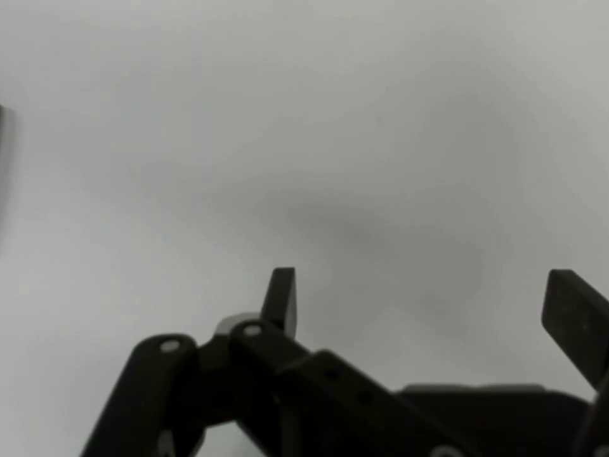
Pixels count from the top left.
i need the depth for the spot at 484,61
~223 millimeters
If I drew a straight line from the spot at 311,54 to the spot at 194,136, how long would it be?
~78 millimeters
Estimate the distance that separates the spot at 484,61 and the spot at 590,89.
~52 millimeters
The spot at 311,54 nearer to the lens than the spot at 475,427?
no
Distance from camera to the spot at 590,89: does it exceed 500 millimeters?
no
